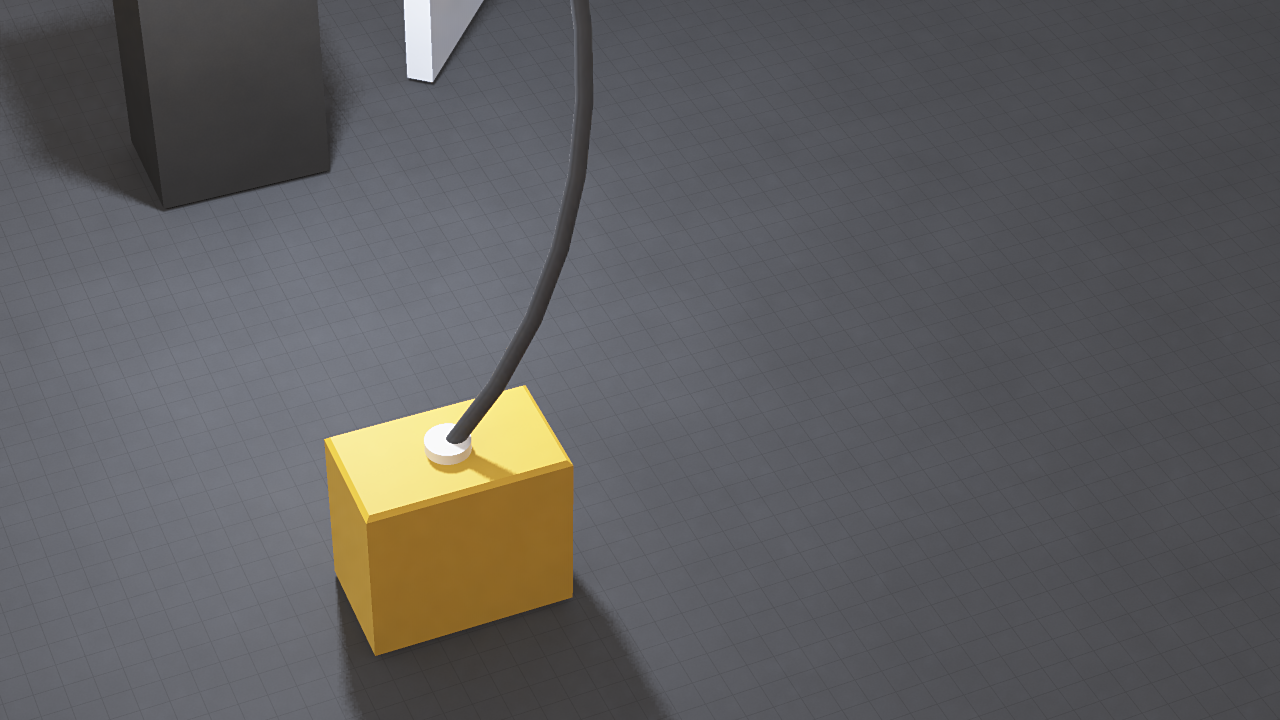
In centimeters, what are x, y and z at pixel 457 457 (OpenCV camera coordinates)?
(-7.2, 3.8, 101.9)

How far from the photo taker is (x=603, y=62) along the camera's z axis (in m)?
1.370

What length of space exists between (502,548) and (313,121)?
31.8 cm

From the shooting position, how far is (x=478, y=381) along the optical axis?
117.7 cm

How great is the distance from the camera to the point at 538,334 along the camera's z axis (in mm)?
1203

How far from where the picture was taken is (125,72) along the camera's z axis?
4.164ft

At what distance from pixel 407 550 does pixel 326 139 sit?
326mm

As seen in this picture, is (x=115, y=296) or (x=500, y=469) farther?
(x=115, y=296)

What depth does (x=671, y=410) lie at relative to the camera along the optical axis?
1165mm

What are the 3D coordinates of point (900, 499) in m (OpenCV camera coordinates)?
(0.113, 0.060, 1.125)

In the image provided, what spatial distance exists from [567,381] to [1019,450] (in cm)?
20.5

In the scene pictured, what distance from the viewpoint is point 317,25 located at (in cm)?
123.4

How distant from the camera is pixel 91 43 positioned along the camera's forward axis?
1374 mm

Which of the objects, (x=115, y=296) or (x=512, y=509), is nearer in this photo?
(x=512, y=509)

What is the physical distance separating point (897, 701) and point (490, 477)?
18.6cm

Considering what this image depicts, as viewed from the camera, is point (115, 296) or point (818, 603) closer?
point (818, 603)

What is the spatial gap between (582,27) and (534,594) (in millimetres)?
239

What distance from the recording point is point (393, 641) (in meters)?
1.046

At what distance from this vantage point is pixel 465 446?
1.022 meters

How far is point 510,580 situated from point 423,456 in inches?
2.64

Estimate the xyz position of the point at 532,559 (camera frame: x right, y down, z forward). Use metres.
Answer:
(-0.043, 0.081, 1.049)
